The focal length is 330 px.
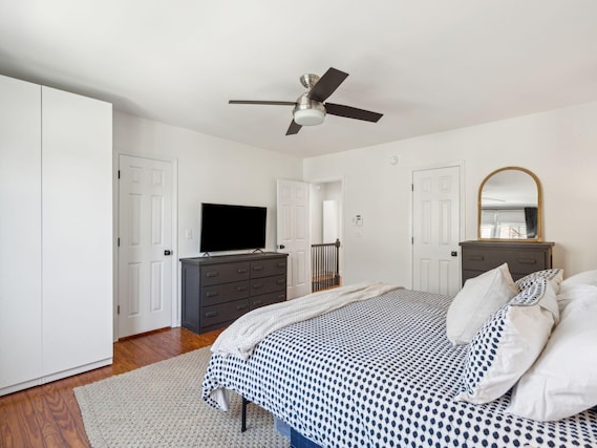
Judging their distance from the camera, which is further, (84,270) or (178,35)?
(84,270)

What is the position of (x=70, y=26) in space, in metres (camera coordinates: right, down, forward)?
(-1.38, -1.19, 1.96)

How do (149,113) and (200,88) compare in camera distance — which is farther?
(149,113)

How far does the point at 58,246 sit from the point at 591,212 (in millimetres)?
4840

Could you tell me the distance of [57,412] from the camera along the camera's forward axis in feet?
7.20

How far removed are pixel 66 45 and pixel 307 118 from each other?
1.70 m

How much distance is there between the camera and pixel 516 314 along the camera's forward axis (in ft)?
3.81

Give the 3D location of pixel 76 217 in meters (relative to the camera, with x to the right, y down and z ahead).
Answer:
(-1.84, -0.05, 2.68)

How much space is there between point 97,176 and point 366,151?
3.54m

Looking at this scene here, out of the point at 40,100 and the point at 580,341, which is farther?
the point at 40,100

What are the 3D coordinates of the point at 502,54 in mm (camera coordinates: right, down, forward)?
(1413, -1180, 2274)

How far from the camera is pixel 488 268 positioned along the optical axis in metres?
3.35

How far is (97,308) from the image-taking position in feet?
9.22

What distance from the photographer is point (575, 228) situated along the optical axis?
10.8 ft

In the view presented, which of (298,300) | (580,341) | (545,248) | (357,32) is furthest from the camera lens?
(545,248)

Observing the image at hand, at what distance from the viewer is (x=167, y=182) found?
12.9ft

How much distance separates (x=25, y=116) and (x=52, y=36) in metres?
0.74

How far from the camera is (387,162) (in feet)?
15.3

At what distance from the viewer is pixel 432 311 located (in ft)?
7.56

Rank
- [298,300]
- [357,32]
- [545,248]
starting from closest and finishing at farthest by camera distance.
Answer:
[357,32], [298,300], [545,248]

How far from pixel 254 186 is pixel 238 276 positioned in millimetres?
1470

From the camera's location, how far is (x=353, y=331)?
1.89 meters

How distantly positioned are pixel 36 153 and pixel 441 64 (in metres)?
3.15
